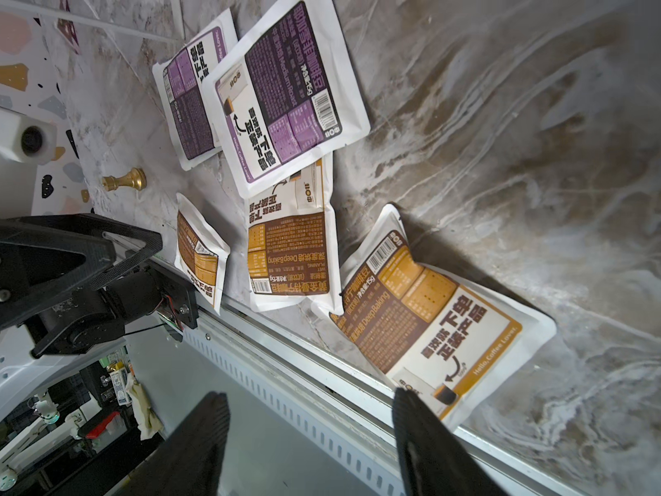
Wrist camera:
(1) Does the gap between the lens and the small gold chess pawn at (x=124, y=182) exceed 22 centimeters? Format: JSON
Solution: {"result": true}
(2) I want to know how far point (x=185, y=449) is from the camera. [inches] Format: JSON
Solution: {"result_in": 2.6}
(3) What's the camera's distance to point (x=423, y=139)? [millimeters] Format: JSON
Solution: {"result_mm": 163}
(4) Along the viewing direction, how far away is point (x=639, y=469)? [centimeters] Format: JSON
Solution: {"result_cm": 15.5}
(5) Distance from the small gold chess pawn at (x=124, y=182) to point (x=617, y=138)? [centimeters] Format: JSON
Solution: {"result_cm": 45.9}
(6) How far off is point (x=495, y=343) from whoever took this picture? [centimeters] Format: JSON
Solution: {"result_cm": 16.2}
